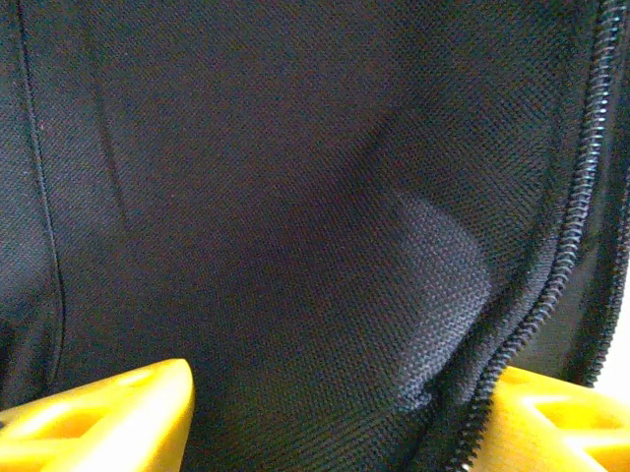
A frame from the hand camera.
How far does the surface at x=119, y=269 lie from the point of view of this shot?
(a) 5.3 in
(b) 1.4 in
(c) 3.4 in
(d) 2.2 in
a

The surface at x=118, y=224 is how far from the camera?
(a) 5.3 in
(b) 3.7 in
a

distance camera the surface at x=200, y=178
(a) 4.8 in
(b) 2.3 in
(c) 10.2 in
a

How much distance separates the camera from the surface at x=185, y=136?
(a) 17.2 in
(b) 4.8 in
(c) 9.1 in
b

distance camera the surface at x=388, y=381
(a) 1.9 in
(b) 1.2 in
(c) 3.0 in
c

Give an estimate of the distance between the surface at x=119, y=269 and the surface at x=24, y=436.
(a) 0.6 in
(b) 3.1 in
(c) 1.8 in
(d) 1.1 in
b

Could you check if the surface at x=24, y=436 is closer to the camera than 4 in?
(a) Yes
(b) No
a

